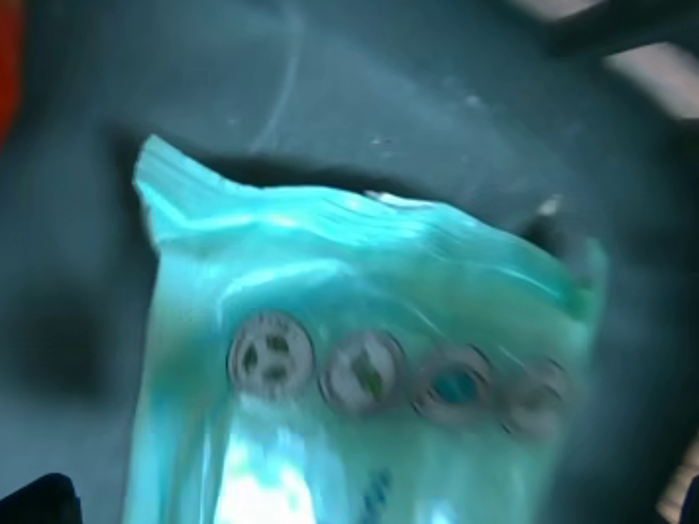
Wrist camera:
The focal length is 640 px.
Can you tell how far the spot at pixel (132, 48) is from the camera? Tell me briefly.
Depth: 104 millimeters.
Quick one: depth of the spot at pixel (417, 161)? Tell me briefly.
Depth: 116 millimeters.
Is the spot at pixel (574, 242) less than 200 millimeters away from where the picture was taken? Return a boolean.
true
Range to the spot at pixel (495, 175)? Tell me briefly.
The camera is 118 millimeters from the spot at pixel (495, 175).
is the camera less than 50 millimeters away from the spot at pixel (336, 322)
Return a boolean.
false
